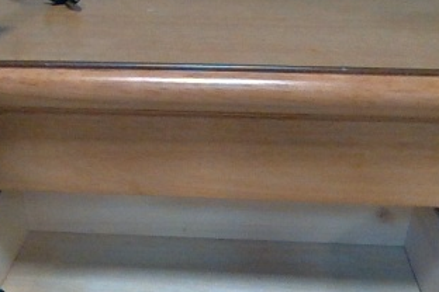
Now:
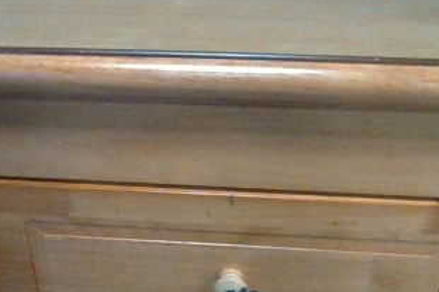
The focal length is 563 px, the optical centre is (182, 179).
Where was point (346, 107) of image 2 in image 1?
[315, 117]
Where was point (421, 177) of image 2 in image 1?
[393, 186]
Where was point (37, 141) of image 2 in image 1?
[6, 153]
